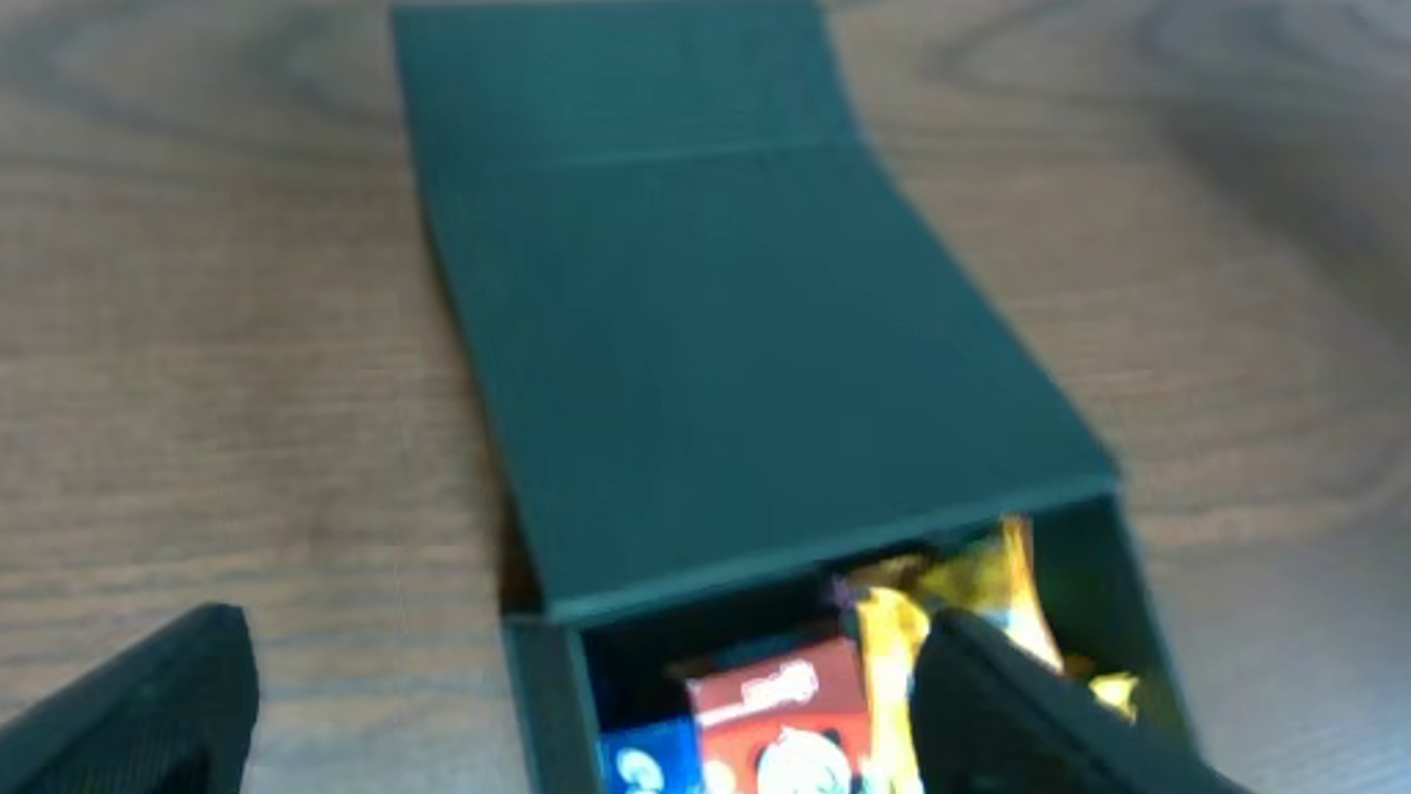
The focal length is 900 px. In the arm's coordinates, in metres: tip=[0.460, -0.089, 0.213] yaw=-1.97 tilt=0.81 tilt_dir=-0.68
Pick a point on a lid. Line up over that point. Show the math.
Lid: pixel (770, 395)
Spot straight below the gripper: (388, 631)
Error right in the image ≈ 0.112 m
Error up in the image ≈ 0.075 m
Image right, in the arm's axes = (cos(yaw), sin(yaw)) = (cos(-1.97), sin(-1.97)) = (-0.389, -0.921)
Image up, in the arm's axes = (-sin(yaw), cos(yaw)) = (0.921, -0.389)
Move = error right × image right + error up × image up = 0.112 × (-0.389, -0.921) + 0.075 × (0.921, -0.389) = (0.026, -0.132) m
New position = tip + move = (0.460, -0.089) + (0.026, -0.132) = (0.486, -0.221) m
Distance to move = √(0.026² + (-0.132)²) = 0.135 m
Lined up to begin with (within 0.02 m)? 0.135 ≥ 0.02, so no
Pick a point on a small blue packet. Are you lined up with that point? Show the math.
Small blue packet: pixel (654, 767)
Spot straight below the gripper: (388, 631)
Error right in the image ≈ 0.074 m
Error up in the image ≈ -0.037 m
Image right, in the arm's axes = (cos(yaw), sin(yaw)) = (cos(-1.97), sin(-1.97)) = (-0.389, -0.921)
Image up, in the arm's axes = (-sin(yaw), cos(yaw)) = (0.921, -0.389)
Move = error right × image right + error up × image up = 0.074 × (-0.389, -0.921) + (-0.037) × (0.921, -0.389) = (-0.063, -0.054) m
New position = tip + move = (0.460, -0.089) + (-0.063, -0.054) = (0.397, -0.143) m
Distance to move = √((-0.063)² + (-0.054)²) = 0.083 m
Lined up (within 0.02 m)? 0.083 ≥ 0.02, so no
